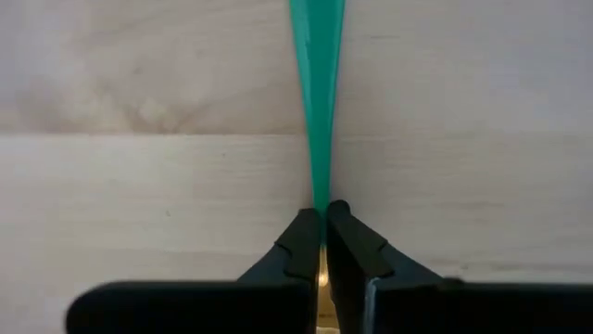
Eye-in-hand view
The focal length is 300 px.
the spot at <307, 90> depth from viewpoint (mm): 90
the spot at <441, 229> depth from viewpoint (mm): 103
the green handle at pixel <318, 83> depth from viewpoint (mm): 89
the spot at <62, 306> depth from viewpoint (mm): 123
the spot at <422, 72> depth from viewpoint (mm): 89
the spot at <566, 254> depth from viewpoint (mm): 102
